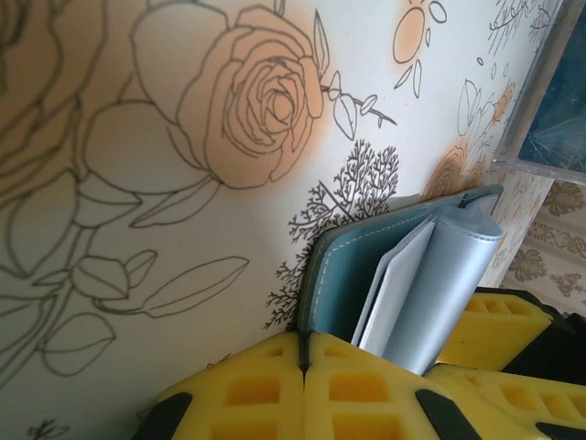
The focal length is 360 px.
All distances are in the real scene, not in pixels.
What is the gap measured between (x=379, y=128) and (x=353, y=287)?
0.04 meters

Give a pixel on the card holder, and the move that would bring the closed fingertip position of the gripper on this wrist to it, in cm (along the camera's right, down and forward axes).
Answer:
(334, 275), offset (0.8, -2.1, -0.6)

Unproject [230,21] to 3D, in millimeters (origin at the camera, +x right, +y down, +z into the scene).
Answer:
(-8, -25, 44)

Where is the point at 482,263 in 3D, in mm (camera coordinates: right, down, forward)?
(64, 15, 121)

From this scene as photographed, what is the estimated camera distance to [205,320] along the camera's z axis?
0.07 meters

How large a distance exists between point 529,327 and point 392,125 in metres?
0.14

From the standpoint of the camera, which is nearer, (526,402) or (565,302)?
(526,402)

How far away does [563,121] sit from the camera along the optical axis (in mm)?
171

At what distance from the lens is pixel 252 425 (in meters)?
0.06

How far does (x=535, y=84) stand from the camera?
172mm

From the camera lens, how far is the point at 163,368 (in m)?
0.06

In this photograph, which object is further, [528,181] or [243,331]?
[528,181]

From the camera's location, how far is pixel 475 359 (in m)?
0.17

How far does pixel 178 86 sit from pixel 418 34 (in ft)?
0.20

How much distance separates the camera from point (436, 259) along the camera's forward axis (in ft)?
0.40

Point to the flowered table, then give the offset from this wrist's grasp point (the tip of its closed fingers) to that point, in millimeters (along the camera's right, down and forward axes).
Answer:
(137, 229), offset (-23, -33, -47)

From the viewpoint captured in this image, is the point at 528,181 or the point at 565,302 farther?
the point at 565,302

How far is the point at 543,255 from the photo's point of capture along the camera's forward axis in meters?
0.68

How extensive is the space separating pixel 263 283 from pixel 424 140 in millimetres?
67
